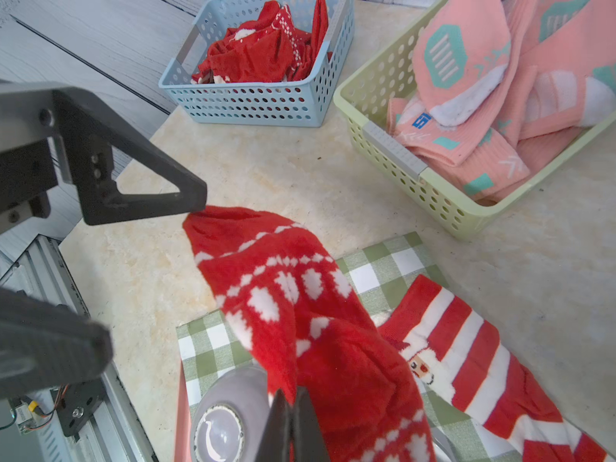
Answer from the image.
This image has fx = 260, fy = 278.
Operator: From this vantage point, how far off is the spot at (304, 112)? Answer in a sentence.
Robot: In camera coordinates, the spot at (304, 112) has a depth of 38.5 cm.
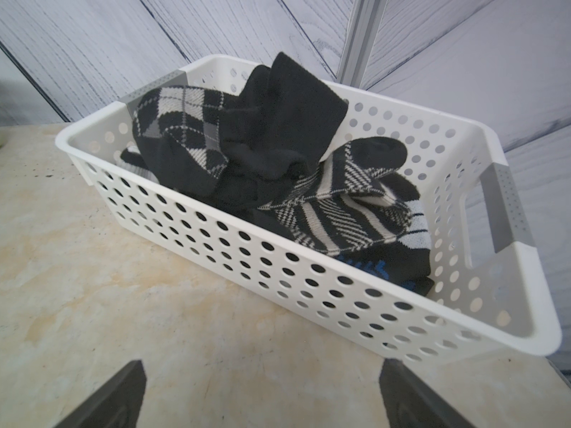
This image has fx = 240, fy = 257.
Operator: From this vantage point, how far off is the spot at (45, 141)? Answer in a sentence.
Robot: In camera coordinates, the spot at (45, 141) has a depth of 27.2 cm.
